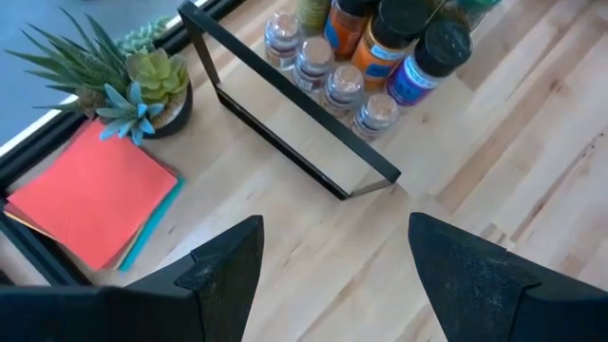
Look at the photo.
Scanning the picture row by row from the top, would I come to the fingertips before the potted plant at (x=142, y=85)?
no
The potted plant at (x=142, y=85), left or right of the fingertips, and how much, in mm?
left 175
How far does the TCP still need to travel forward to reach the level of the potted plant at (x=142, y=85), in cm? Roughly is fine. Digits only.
22
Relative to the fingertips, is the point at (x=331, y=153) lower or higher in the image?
higher
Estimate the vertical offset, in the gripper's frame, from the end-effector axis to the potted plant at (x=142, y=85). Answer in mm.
up 33
